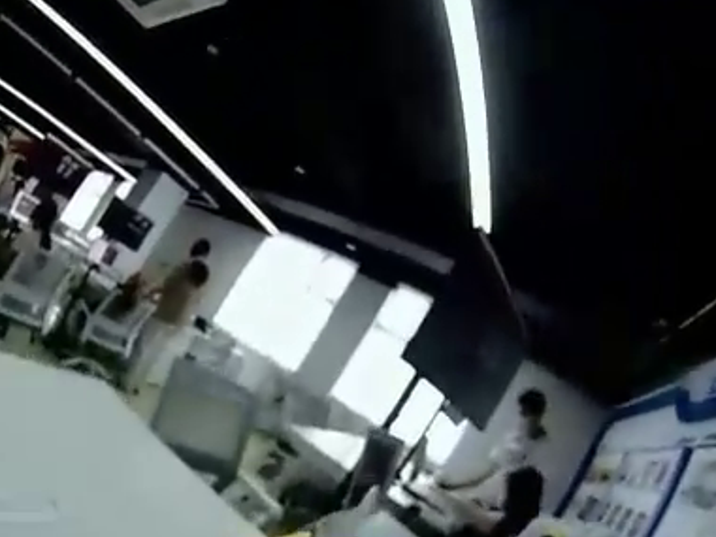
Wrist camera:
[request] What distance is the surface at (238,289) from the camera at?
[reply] 568.9 centimeters
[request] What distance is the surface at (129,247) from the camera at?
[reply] 330.8 centimeters
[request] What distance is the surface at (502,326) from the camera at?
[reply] 108.4 centimeters
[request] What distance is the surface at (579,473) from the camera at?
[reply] 343.7 centimeters
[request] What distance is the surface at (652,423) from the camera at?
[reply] 239.6 centimeters
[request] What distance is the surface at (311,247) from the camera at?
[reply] 576.1 centimeters
